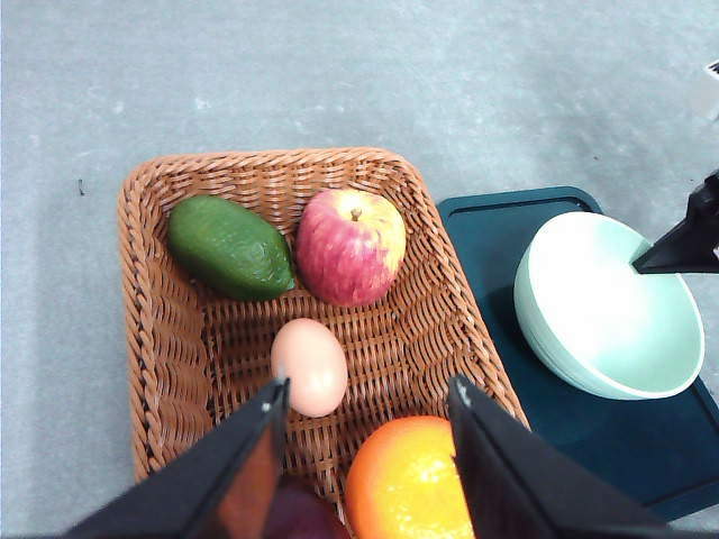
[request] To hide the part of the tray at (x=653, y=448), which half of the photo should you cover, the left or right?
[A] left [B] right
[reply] B
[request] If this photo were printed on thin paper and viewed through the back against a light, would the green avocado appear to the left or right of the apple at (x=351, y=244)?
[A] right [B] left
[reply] A
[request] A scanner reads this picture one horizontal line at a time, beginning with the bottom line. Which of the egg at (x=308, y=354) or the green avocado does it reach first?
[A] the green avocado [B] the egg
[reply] B
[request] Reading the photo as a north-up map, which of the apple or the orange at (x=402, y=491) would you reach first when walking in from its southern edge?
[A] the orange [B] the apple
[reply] A
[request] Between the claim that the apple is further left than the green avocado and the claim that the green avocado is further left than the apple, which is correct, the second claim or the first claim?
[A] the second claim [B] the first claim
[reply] A
